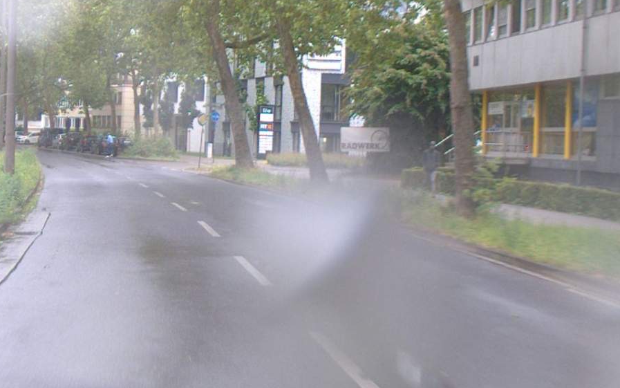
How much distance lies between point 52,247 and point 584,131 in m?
26.2

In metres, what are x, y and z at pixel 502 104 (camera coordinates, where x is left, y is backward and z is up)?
(-8.22, -48.79, 3.68)

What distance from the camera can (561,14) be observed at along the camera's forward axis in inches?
1614

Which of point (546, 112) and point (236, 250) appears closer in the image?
point (236, 250)

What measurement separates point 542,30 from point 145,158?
38.9 metres

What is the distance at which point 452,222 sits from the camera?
62.9 feet

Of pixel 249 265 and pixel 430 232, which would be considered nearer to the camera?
pixel 249 265

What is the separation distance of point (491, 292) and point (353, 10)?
18202 mm

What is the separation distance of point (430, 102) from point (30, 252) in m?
43.2

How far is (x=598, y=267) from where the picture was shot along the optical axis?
1353 centimetres

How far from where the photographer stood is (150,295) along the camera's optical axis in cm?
1134

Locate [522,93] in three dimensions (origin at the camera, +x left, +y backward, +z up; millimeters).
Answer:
(-8609, -46240, 3932)

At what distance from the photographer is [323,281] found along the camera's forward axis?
1309 cm

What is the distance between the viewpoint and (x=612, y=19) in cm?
3663

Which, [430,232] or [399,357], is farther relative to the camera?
[430,232]

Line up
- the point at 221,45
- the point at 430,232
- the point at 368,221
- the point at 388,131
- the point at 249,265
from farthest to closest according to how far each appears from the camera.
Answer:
the point at 388,131 > the point at 221,45 > the point at 368,221 > the point at 430,232 > the point at 249,265

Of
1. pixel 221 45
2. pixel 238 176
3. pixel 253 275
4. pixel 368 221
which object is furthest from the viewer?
pixel 221 45

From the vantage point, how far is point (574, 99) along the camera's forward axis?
41367 millimetres

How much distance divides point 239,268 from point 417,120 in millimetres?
44540

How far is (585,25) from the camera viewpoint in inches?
1512

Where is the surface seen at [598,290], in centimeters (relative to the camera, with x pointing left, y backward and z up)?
(-321, -1290, -102)

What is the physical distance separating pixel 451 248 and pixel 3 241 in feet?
22.5

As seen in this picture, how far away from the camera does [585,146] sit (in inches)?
1514
